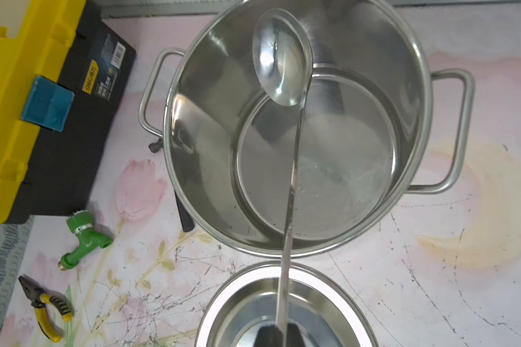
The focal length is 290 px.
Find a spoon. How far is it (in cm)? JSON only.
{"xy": [283, 55], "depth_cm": 22.8}
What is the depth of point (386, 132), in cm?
40.3
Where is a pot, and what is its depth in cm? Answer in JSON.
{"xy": [226, 132], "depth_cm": 44.4}
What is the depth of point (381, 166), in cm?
39.8
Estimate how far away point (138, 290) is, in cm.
48.4
